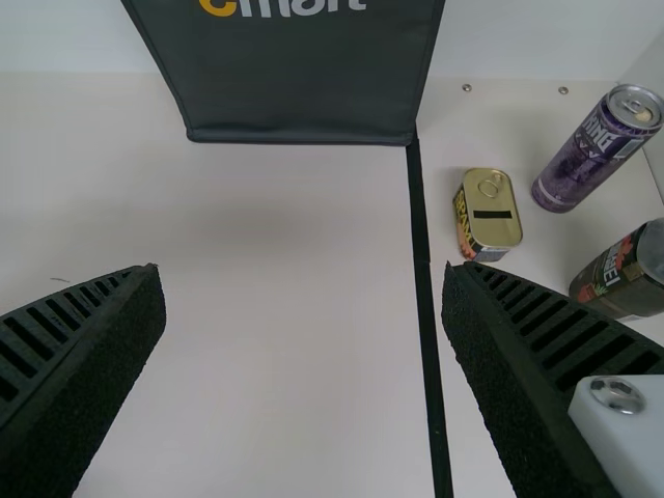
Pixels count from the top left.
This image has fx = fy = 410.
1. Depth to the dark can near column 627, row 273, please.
About 36.1 centimeters.
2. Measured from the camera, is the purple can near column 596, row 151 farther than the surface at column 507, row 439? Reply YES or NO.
YES.
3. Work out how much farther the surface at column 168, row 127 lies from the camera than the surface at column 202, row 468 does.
Roughly 16.7 centimeters.
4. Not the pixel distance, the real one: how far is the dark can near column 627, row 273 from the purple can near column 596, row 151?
I get 12.6 centimeters.
